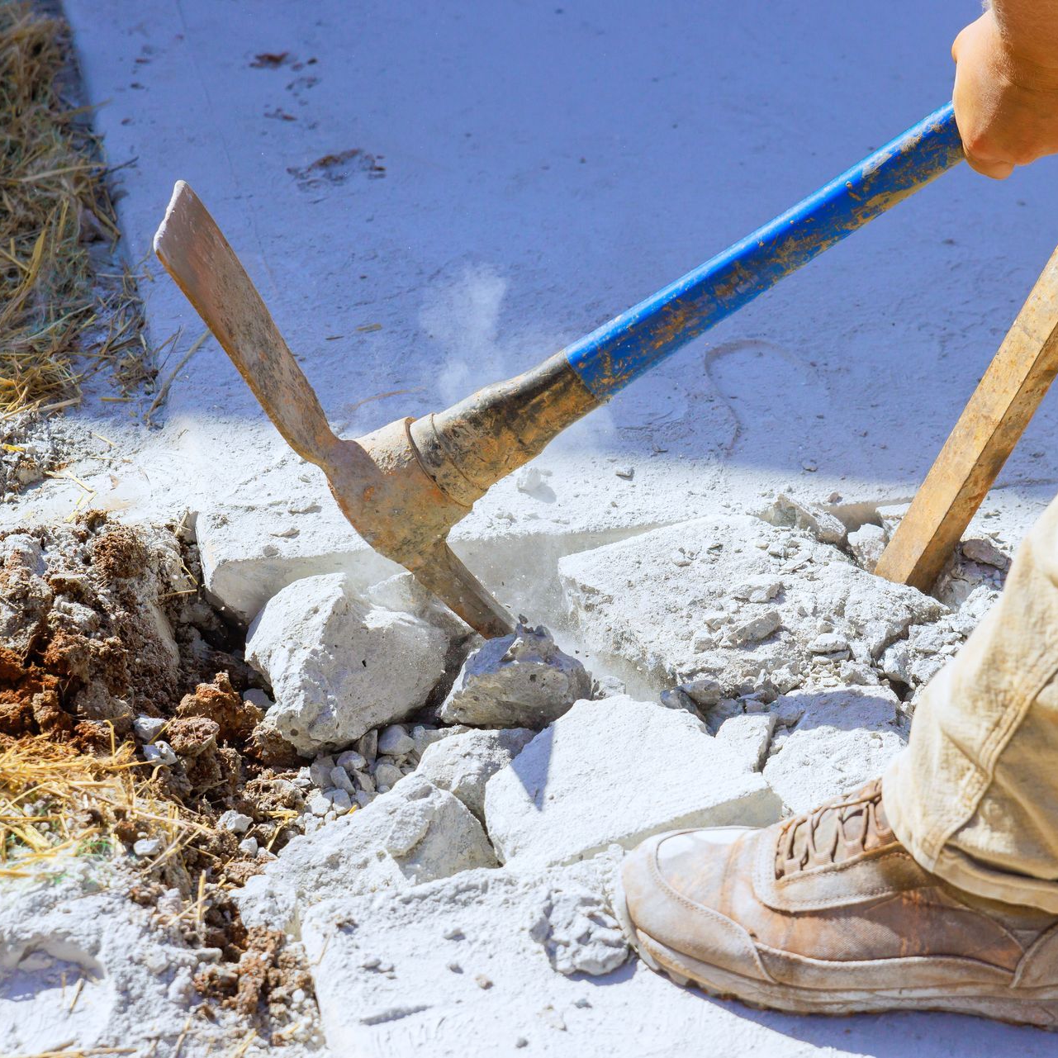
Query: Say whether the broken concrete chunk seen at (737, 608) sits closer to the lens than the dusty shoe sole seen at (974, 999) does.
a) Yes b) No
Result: b)
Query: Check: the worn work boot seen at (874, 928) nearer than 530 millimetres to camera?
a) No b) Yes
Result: a)
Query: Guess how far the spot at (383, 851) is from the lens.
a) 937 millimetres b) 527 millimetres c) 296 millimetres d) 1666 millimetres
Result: a)
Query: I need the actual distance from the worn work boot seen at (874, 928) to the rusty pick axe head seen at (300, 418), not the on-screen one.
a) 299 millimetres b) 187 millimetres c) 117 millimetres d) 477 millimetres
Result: d)
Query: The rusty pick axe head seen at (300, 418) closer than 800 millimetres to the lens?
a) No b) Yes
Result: a)
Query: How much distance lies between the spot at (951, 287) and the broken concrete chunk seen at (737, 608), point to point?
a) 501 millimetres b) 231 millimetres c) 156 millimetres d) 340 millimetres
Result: a)
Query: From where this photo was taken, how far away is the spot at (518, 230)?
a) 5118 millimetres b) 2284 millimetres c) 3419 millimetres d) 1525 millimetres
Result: d)
